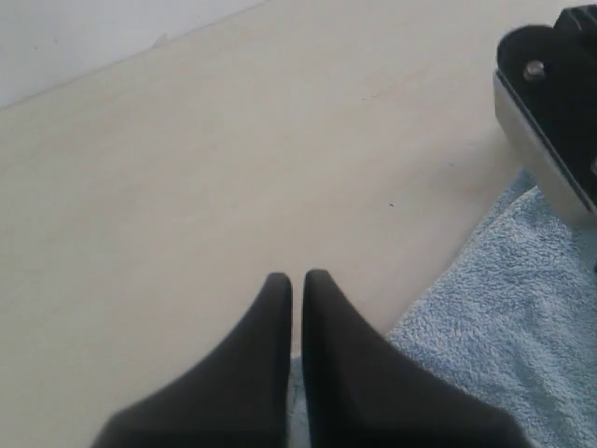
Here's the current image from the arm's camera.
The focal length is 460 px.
Give the pixel coordinates of the bare table.
(x=186, y=158)

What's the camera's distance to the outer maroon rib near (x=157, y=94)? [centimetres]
Outer maroon rib not visible.

Tell me the distance from the camera to the towel near (x=522, y=318). [centimetres]
30.3 cm.

